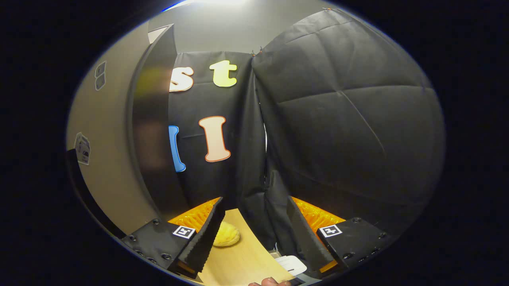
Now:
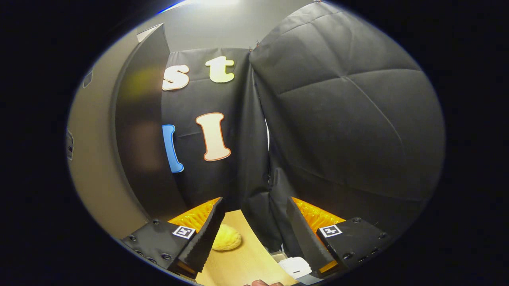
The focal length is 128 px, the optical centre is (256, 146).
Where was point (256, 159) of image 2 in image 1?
[254, 162]
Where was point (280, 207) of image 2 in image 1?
[275, 207]
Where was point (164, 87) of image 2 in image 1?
[170, 89]
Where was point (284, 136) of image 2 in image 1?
[282, 141]
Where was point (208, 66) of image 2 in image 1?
[212, 70]
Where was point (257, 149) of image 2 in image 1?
[255, 152]
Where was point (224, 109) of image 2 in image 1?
[225, 112]
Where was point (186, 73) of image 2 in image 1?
[190, 75]
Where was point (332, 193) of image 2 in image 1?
[323, 195]
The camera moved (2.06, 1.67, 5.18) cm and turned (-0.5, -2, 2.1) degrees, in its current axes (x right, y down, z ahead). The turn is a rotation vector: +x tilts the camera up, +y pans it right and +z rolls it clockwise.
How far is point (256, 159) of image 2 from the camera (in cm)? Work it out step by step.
Match in image 1: (254, 162)
Lens distortion: small
Without the rotation = (254, 162) rotated by (0.5, 2, -2.1) degrees = (259, 161)
Shift in x = 259 - 256 = 3 px, too small to triangulate
Depth by eye ≈ 81.1 cm
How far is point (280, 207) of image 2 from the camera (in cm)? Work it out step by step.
Match in image 1: (275, 207)
Lens distortion: too large to triangulate
Depth by eye ≈ 75.3 cm
